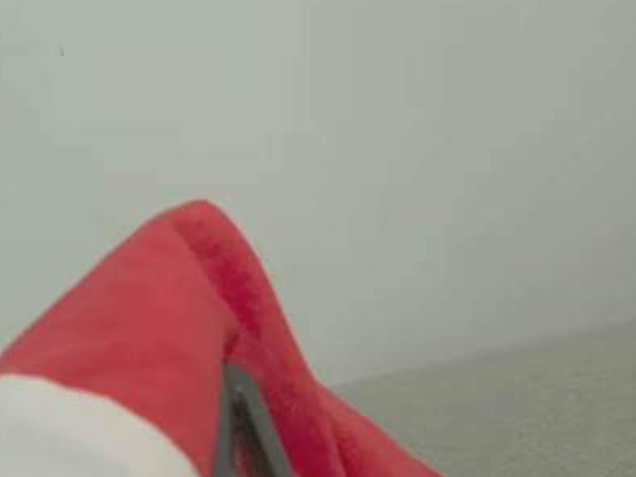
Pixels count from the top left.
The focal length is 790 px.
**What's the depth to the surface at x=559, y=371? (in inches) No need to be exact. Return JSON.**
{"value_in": 20}

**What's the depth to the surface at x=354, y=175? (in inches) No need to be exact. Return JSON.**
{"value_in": 30}

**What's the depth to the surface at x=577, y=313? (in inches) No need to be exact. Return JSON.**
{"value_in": 34}

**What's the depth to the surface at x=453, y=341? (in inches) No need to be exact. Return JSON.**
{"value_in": 33}

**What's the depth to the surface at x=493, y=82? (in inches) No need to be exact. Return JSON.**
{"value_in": 31}

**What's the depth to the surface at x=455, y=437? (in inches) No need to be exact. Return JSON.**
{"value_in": 18}

